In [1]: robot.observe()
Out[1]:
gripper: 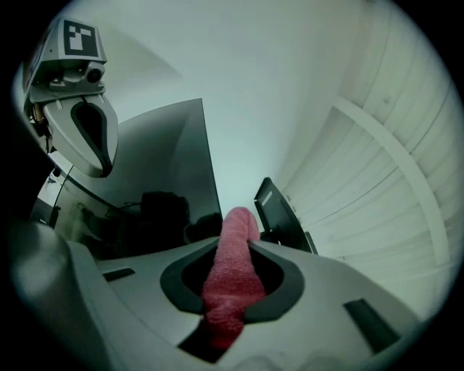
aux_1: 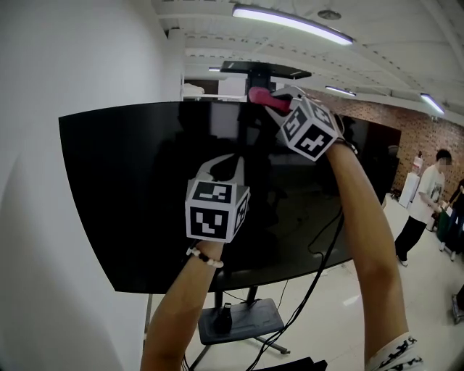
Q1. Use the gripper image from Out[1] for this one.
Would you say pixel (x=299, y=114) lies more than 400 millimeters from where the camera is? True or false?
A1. true

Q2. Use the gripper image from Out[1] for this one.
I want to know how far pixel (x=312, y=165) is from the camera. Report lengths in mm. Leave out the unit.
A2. 1196

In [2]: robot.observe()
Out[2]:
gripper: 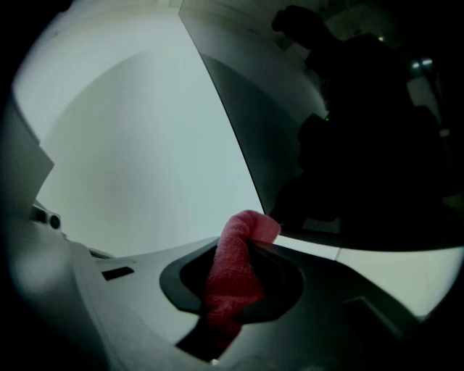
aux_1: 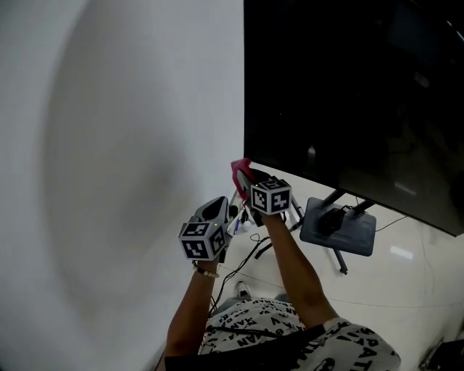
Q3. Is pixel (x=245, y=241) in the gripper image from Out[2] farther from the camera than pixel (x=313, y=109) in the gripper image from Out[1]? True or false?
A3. false

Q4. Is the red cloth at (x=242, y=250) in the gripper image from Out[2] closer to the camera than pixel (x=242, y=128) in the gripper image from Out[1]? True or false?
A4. true

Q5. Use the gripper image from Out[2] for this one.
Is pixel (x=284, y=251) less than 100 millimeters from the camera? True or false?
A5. true

